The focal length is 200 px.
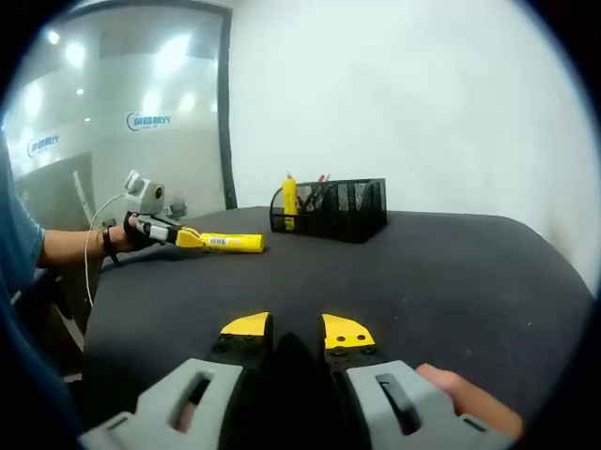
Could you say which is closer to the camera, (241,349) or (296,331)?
(241,349)

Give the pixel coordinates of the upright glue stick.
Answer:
(290, 195)

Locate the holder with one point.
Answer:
[331,208]

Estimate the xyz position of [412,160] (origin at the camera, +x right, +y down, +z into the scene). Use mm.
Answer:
(317, -177, 468)

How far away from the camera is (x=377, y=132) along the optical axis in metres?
0.51

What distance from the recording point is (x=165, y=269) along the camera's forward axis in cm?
26.1

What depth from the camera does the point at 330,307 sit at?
0.526 ft

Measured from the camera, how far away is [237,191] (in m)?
1.06

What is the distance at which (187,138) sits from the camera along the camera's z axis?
0.85 m

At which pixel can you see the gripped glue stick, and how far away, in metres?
(225, 242), 0.310 metres

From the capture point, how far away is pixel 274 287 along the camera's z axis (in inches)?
8.04

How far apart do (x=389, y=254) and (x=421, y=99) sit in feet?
1.53

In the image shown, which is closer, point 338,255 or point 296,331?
point 296,331

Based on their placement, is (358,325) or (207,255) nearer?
(358,325)

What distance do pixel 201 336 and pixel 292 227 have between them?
0.31 m

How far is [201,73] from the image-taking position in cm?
81.5

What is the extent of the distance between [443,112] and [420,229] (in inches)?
13.45

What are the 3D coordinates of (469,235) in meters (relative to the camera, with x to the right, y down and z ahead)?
(0.305, 0.021, 0.258)

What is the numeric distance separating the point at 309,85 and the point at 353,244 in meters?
0.63

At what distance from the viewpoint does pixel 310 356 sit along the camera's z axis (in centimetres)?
10.5
